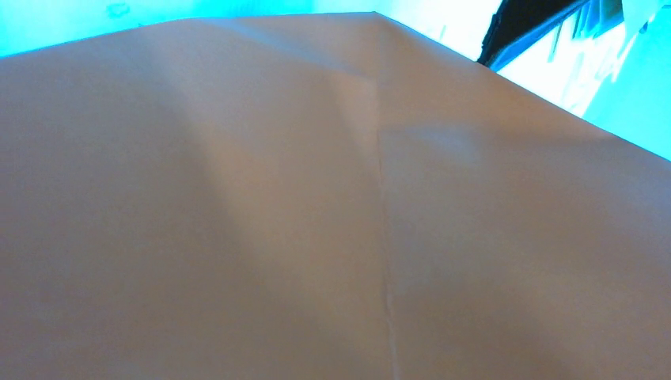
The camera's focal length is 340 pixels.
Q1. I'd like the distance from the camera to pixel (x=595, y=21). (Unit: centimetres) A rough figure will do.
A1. 35 centimetres.

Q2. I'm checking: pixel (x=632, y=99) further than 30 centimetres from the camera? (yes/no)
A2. Yes.

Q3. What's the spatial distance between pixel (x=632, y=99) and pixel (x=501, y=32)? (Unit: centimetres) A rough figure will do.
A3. 53 centimetres.

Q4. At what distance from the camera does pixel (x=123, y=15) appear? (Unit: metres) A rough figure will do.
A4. 0.18 metres.

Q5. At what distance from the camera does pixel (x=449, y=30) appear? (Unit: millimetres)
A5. 293 millimetres.

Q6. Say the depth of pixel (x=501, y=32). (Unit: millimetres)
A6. 115 millimetres.

